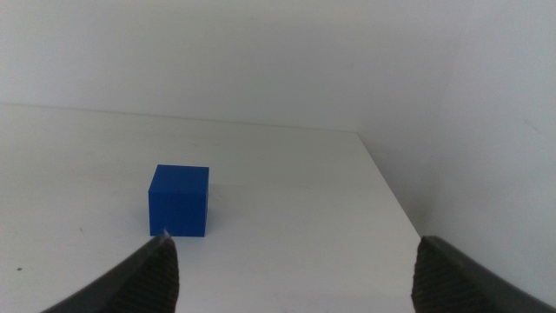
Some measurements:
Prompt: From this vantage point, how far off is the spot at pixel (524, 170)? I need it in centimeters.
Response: around 46.2 cm

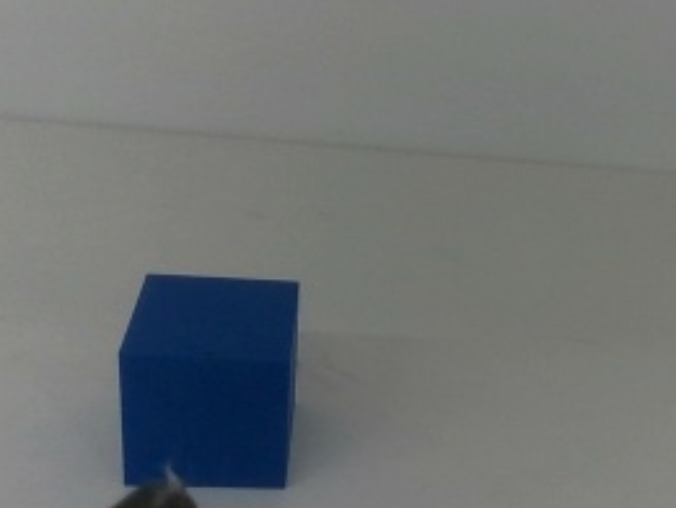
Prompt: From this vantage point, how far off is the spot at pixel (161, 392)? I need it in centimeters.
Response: around 37.4 cm

